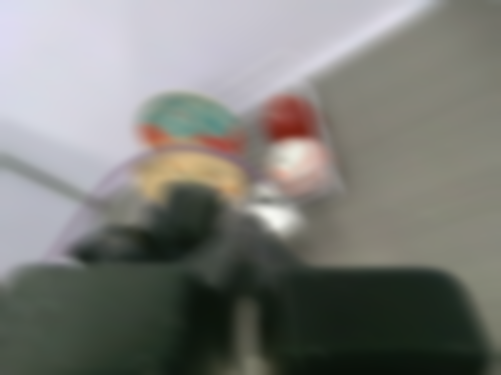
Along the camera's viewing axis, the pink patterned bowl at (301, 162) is 19.8in out.
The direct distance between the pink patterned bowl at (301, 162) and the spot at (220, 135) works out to 9.1in.
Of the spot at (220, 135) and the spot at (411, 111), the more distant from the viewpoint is the spot at (220, 135).
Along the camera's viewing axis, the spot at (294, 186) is 20.4in out.
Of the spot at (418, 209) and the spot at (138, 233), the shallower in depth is the spot at (138, 233).
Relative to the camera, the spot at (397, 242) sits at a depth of 16.8in.
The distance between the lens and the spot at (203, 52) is 26.5in.
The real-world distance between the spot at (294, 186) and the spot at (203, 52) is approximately 14.9in.
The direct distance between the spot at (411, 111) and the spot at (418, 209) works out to 7.2in.
